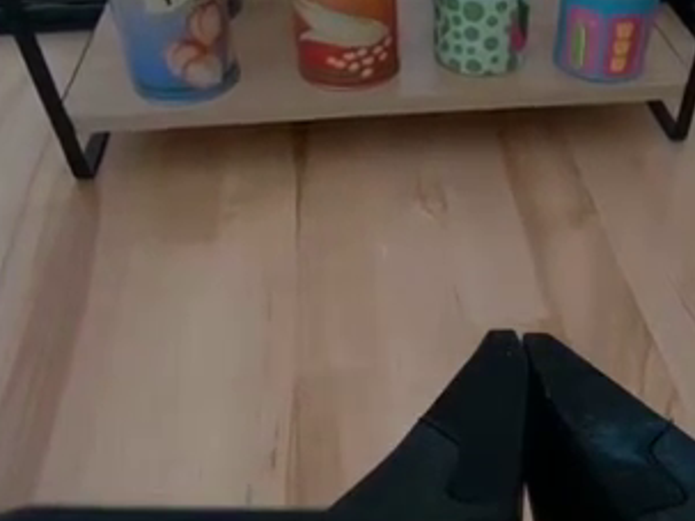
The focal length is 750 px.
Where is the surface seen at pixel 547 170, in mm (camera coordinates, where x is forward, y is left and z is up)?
(488, -135, 61)

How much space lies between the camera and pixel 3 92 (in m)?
0.596

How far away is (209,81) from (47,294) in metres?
0.158

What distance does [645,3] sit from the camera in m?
0.436

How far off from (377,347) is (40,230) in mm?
226

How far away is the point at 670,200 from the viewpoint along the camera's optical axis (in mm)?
457

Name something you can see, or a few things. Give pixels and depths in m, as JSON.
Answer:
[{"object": "shelf", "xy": [370, 86], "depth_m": 0.482}, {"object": "green-dotted can", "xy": [480, 12], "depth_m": 0.459}]

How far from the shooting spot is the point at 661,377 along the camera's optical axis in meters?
0.362

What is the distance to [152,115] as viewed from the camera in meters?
0.480

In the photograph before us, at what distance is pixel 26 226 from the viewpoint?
1.589 ft

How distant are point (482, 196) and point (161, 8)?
0.220 metres

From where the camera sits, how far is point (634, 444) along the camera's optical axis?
0.068 m

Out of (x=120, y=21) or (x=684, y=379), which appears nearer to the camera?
(x=684, y=379)

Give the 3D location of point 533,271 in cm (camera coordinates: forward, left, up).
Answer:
(42.2, -10.8, -0.7)

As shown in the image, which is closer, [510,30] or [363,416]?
[363,416]

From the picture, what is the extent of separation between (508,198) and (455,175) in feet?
0.135

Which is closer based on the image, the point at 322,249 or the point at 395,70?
the point at 322,249

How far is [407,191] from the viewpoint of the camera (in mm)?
482
